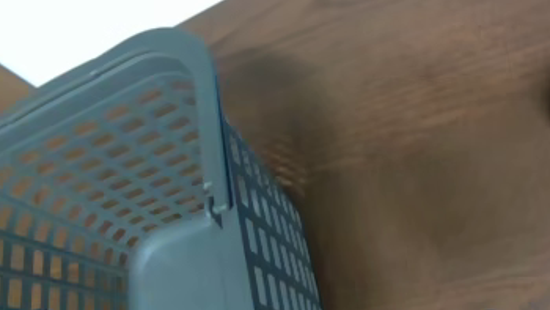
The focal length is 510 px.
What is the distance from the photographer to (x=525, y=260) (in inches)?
18.68

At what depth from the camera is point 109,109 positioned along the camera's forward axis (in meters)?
0.426

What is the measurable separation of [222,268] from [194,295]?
31.4 centimetres

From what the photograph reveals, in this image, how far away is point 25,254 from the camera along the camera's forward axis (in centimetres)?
49.2

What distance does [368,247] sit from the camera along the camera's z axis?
536 mm

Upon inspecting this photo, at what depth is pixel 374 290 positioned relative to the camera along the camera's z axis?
519 mm

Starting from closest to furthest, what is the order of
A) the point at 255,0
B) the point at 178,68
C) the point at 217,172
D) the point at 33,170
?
the point at 217,172, the point at 178,68, the point at 33,170, the point at 255,0

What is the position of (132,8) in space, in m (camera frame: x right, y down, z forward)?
(-0.221, -0.226, 0.783)

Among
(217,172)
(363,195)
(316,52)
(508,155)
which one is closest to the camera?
(217,172)

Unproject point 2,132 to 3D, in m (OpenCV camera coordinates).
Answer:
(-0.235, -0.019, 0.431)

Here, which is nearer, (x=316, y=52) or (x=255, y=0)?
(x=316, y=52)

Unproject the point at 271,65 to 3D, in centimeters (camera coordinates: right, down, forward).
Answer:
(-0.6, -12.1, 69.2)

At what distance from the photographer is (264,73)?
27.15 inches

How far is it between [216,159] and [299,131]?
12.70 inches

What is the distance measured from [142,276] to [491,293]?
39.2cm

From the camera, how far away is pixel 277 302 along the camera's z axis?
13.73 inches

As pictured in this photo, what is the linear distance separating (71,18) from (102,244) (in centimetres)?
38.2

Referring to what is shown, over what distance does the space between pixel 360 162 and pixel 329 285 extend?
14.0 cm

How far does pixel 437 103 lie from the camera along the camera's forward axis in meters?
0.567

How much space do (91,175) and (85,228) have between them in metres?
0.095

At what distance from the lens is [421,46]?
60.4 centimetres

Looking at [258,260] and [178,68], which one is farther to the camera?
[178,68]

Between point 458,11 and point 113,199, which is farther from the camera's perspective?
point 458,11
